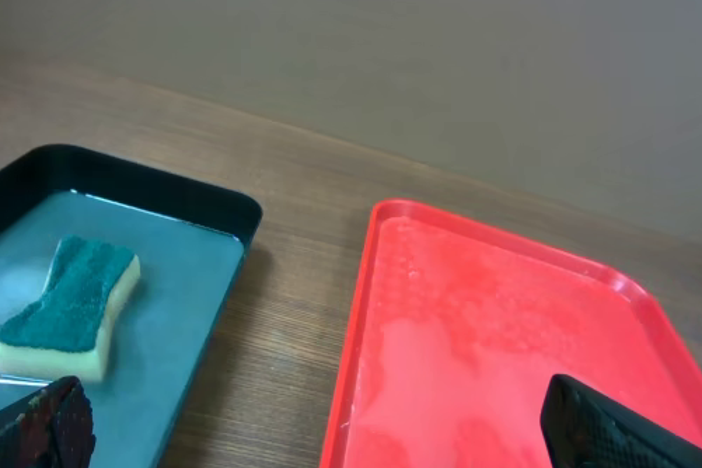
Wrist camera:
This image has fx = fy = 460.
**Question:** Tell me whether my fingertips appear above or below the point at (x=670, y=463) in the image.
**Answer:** above

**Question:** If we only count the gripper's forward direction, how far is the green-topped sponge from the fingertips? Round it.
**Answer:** 0.12 m

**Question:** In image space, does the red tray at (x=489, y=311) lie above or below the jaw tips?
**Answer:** above

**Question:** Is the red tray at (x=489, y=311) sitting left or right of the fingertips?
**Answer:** right

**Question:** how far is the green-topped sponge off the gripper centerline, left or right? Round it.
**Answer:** left by 0.14 m

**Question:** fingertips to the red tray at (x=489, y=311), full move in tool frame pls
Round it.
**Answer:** right by 0.15 m, down by 0.16 m, forward by 0.26 m

